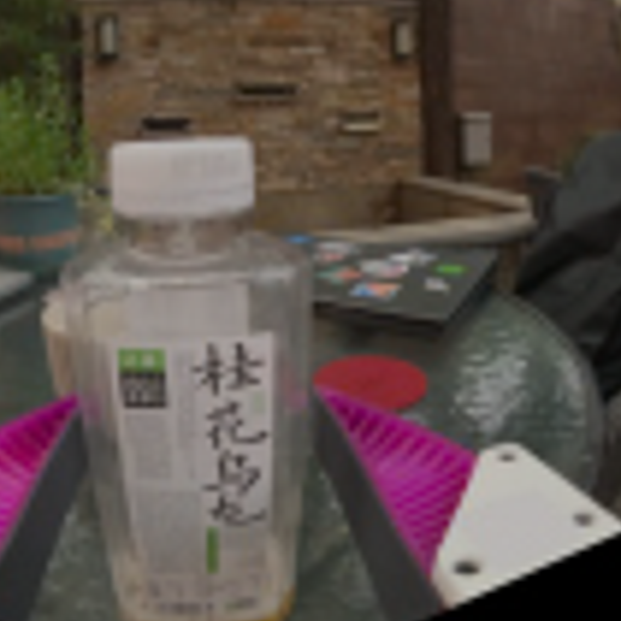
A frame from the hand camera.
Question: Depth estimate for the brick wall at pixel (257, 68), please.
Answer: Looks like 10.4 feet.

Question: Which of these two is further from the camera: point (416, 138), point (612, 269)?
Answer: Point (416, 138) is deeper.

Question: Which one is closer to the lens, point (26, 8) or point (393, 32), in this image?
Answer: Pretty sure it's point (26, 8).

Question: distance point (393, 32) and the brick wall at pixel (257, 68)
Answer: approx 3.6 feet

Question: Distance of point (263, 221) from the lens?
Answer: It's roughly 11.6 feet from the lens.

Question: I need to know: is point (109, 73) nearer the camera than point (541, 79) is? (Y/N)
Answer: Y.

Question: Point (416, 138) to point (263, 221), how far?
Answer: About 4.4 feet apart.

